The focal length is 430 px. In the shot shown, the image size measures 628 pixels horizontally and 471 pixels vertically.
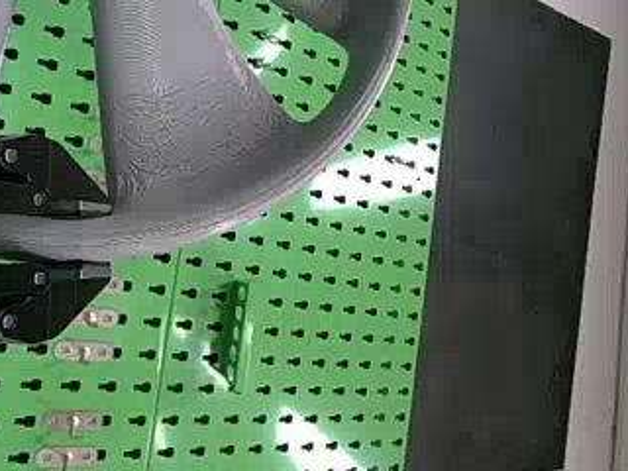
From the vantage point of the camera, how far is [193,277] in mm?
657

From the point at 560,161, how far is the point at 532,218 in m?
0.184

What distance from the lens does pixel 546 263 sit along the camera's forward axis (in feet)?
3.746

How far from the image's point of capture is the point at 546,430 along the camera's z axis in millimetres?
1147

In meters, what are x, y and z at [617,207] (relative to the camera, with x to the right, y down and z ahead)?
(0.913, -0.086, 1.346)

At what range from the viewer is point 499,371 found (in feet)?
3.501

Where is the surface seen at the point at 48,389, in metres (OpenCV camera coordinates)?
(-0.372, 0.216, 0.558)

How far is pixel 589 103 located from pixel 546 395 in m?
0.800

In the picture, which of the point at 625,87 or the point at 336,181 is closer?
the point at 336,181

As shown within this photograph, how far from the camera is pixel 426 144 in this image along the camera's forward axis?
2.890 feet

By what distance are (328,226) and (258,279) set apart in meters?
0.163

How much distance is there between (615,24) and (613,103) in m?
0.243

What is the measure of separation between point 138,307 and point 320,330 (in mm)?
316

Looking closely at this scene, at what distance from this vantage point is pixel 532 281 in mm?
1119

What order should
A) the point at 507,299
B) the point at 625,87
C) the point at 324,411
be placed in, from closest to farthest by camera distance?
the point at 324,411
the point at 507,299
the point at 625,87

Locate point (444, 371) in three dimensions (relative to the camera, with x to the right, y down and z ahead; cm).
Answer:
(29.5, 31.1, 98.6)

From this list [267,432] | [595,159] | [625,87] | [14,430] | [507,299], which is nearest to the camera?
[14,430]

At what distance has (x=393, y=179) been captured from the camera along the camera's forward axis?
2.755 ft

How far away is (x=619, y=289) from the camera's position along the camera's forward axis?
52.88 inches

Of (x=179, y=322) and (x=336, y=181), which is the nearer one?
(x=179, y=322)

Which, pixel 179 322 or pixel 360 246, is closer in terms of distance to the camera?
pixel 179 322

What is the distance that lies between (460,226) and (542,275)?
1.015ft

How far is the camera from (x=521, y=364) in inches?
43.32
